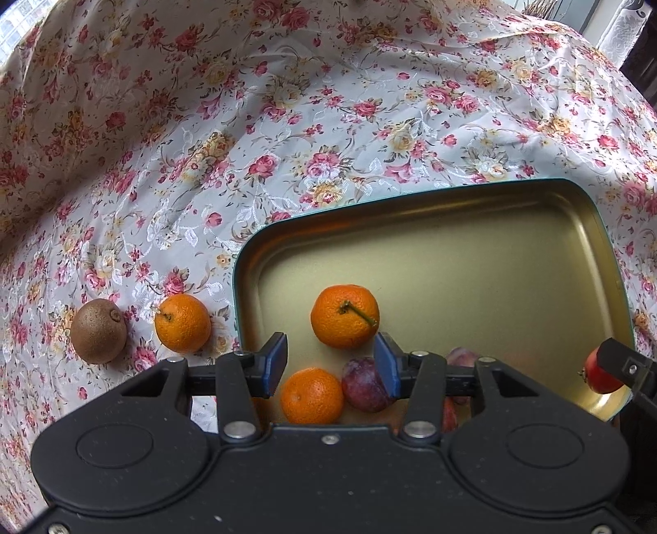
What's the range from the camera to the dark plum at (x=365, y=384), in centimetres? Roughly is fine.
17 cm
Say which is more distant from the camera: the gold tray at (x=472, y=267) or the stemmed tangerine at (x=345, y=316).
the gold tray
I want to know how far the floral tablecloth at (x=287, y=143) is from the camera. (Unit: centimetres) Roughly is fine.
26 cm
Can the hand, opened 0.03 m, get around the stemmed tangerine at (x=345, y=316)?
no
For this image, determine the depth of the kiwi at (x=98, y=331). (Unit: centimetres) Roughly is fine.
18 cm
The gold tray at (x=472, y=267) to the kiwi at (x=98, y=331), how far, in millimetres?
292 mm
